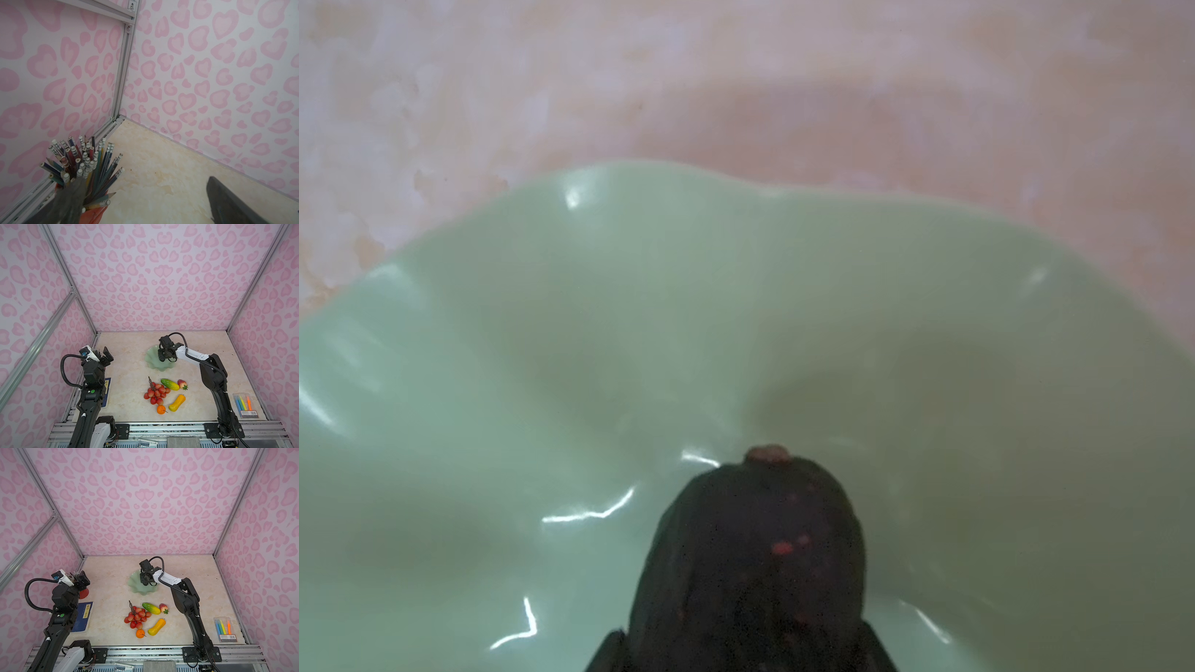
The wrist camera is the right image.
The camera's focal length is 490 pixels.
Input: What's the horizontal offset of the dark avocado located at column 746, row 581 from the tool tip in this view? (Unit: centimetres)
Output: right 0.3 centimeters
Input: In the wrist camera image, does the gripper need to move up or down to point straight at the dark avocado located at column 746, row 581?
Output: up
